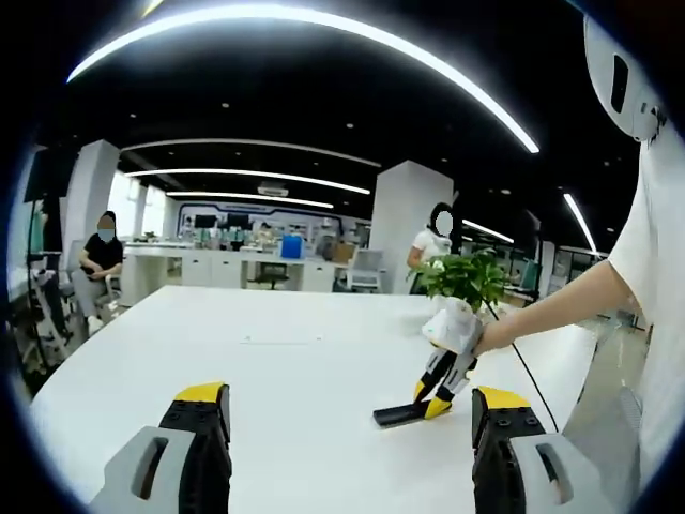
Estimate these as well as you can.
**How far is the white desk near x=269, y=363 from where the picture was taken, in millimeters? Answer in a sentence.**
The white desk near x=269, y=363 appears at a camera distance of 445 mm.

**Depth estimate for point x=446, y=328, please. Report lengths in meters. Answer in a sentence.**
In this image, the depth of point x=446, y=328 is roughly 0.301 m.

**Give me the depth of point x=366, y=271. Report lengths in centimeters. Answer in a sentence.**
Point x=366, y=271 has a depth from the camera of 298.2 cm.

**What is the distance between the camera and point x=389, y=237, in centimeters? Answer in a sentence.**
Measured from the camera, point x=389, y=237 is 337.9 cm away.

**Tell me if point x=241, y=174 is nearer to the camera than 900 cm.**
Yes

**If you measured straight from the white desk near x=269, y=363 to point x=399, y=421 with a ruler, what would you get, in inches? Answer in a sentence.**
From the white desk near x=269, y=363 to point x=399, y=421 it is 11.7 in.

